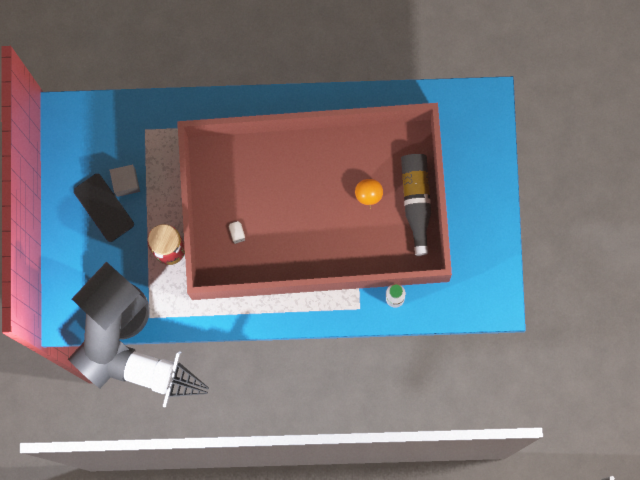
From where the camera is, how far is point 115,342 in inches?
159.43

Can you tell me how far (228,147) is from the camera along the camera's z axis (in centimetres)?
434.7

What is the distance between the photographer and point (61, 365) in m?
4.643

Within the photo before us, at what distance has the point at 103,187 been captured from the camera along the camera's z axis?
14.216ft

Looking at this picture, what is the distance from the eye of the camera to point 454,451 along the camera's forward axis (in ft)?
15.067

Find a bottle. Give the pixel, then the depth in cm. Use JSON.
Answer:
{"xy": [417, 198], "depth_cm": 425.6}

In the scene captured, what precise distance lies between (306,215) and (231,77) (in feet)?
3.588

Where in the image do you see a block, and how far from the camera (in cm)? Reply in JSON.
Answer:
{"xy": [124, 180], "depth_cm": 428.7}

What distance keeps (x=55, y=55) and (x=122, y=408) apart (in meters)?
1.040

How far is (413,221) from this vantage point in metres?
4.258

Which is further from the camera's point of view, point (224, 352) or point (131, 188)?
point (224, 352)

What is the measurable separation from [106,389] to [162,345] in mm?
199

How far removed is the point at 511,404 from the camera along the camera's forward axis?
5135mm

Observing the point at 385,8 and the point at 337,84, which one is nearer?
the point at 337,84

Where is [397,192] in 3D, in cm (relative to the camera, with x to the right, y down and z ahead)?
(18.2, -11.1, 432.0)

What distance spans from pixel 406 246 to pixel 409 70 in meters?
1.118

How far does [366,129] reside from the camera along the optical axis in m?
4.347

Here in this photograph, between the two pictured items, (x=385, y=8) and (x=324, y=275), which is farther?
(x=385, y=8)

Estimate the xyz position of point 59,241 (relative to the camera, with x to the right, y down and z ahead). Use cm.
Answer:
(-61.1, 0.4, 432.3)
